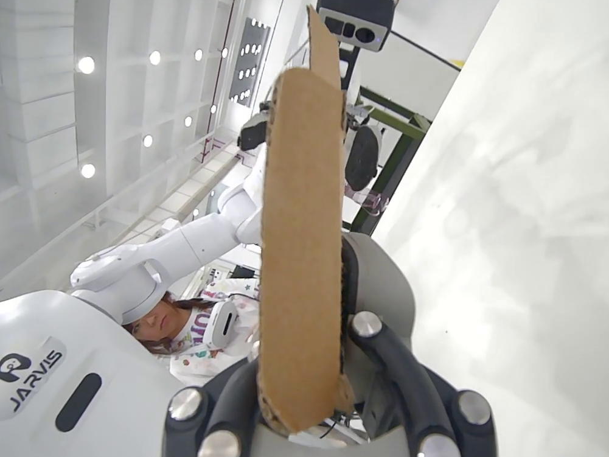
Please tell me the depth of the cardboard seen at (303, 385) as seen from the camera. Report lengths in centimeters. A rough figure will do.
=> 7
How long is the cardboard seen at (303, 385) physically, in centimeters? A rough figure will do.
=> 9
